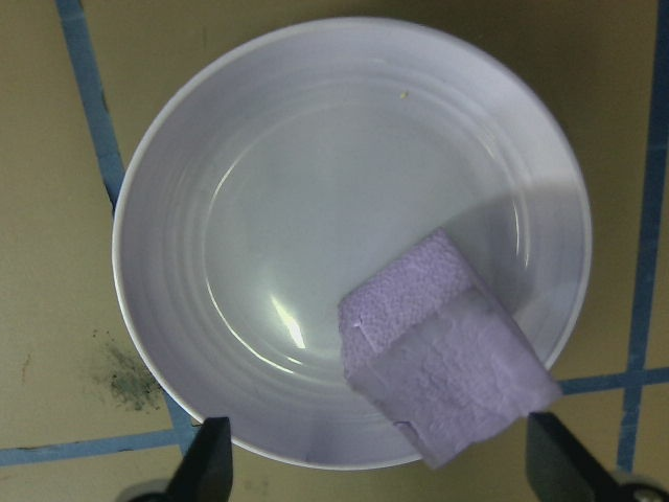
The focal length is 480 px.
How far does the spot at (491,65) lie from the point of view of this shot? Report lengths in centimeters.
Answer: 17.9 cm
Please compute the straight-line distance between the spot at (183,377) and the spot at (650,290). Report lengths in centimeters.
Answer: 22.7 cm
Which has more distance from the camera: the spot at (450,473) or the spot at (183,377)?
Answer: The spot at (450,473)
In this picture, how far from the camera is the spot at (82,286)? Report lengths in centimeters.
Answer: 22.4 cm
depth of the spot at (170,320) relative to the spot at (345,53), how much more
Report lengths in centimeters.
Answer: 3.2 cm
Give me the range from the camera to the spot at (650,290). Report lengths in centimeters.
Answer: 23.7 cm
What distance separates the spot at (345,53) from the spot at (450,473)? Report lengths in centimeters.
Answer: 22.5 cm
